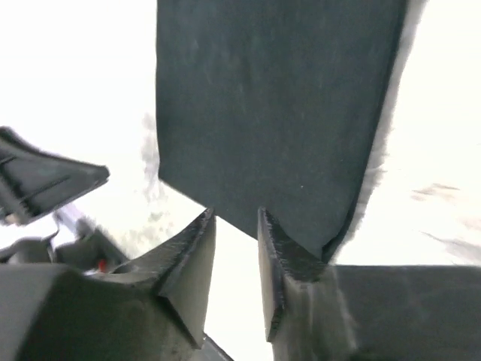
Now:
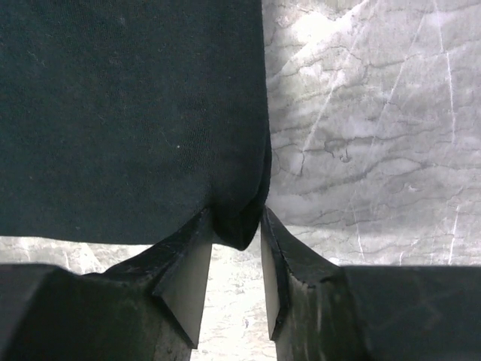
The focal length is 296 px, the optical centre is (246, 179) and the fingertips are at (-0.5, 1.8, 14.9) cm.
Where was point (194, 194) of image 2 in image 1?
[299, 220]
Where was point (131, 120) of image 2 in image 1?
[283, 160]
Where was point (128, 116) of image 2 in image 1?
[286, 157]
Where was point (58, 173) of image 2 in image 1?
[233, 174]
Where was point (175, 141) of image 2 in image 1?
[301, 183]
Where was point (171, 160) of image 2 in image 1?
[295, 193]
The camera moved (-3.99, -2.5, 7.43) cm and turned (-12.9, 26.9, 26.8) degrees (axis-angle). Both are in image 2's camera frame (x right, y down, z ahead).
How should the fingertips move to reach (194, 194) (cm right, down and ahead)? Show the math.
Match in image 1: (299, 220)
Lens distortion: small
Corrected for the turn = (299, 220) rotated by (12.9, -26.9, -26.8) degrees = (159, 159)
Disparity in x = 159 - 194 = -35 px
Pixels from centre = 159 - 246 = -87 px
Depth = (focal length * move right - pixels from centre * move ahead) / disparity = (296 * (-3.99) - (-87) * 7.43) / (-35) = (-1181.04 - (-646.41)) / (-35) = -534.63 / (-35) = 15.3 cm
Right of the camera = (x - centre x) * depth / focal length = (194 - 246) * 15.3 / 296 = -2.7 cm
Down from the camera = (y - centre y) * depth / focal length = (194 - 179) * 15.3 / 296 = 0.8 cm
From the fingertips = (right, down, depth) - fingertips = (-2.7, 0.8, 15.3) - (-0.5, 1.8, 14.9) = (-2.2, -1.0, 0.4) cm
Would the fingertips close on that exact spot? maybe
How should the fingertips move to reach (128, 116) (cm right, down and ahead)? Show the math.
Match in image 1: (286, 157)
Lens distortion: small
Corrected for the turn = (286, 157) rotated by (12.9, -26.9, -26.8) degrees = (113, 103)
Disparity in x = 113 - 128 = -15 px
Pixels from centre = 113 - 246 = -133 px
Depth = (focal length * move right - pixels from centre * move ahead) / disparity = (296 * (-3.99) - (-133) * 7.43) / (-15) = (-1181.04 - (-988.19)) / (-15) = -192.85 / (-15) = 12.9 cm
Right of the camera = (x - centre x) * depth / focal length = (128 - 246) * 12.9 / 296 = -5.1 cm
Down from the camera = (y - centre y) * depth / focal length = (116 - 179) * 12.9 / 296 = -2.7 cm
From the fingertips = (right, down, depth) - fingertips = (-5.1, -2.7, 12.9) - (-0.5, 1.8, 14.9) = (-4.6, -4.5, -2.0) cm
Would the fingertips close on that exact spot? no
